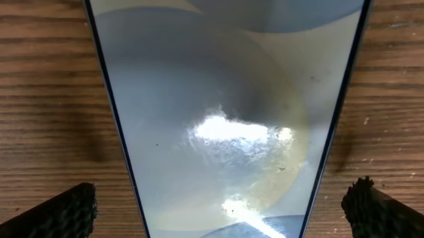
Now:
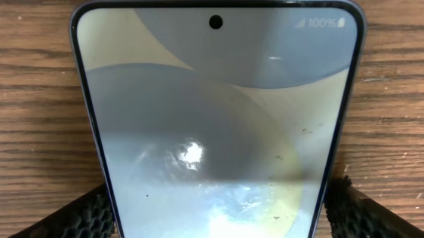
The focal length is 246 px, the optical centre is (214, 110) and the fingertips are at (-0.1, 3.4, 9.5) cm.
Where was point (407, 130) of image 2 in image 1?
out of view
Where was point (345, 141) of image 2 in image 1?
[366, 92]
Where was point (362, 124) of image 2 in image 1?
[385, 74]
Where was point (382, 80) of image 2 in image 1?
[410, 26]
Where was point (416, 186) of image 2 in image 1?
out of view
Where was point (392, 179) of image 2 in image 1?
[413, 133]
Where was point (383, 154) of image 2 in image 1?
[405, 106]
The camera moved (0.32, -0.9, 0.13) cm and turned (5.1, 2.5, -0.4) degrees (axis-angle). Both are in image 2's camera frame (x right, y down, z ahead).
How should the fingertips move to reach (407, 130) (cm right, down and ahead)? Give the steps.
Match in image 1: out of view, so can't triangulate
Depth ~ 8.4 cm
Right of the camera = (x - centre x) * depth / focal length = (407 - 214) * 8.4 / 246 = 6.6 cm
Down from the camera = (y - centre y) * depth / focal length = (130 - 110) * 8.4 / 246 = 0.7 cm
From the fingertips = (right, down, depth) - fingertips = (6.6, 0.7, 8.4) - (-0.1, 3.4, 9.5) = (6.7, -2.7, -1.1) cm
Between the fingers? no
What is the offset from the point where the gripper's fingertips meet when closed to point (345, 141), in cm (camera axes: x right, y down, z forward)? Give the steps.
Match in image 1: (366, 92)
Lens distortion: small
With the camera's turn undone = (366, 92) rotated by (-5.1, -2.5, 0.4) degrees = (351, 115)
Parallax in y = 115 - 141 = -26 px
Pixels from centre = 115 - 110 = 5 px
Depth = (focal length * move down - pixels from centre * move ahead) / parallax = (246 * (-0.9) - 5 * 0.13) / (-26) = (-221.4 - 0.65) / (-26) = -222.05 / (-26) = 8.5 cm
Right of the camera = (x - centre x) * depth / focal length = (345 - 214) * 8.5 / 246 = 4.5 cm
Down from the camera = (y - centre y) * depth / focal length = (141 - 110) * 8.5 / 246 = 1.1 cm
From the fingertips = (right, down, depth) - fingertips = (4.5, 1.1, 8.5) - (-0.1, 3.4, 9.5) = (4.6, -2.3, -1.0) cm
Between the fingers? no
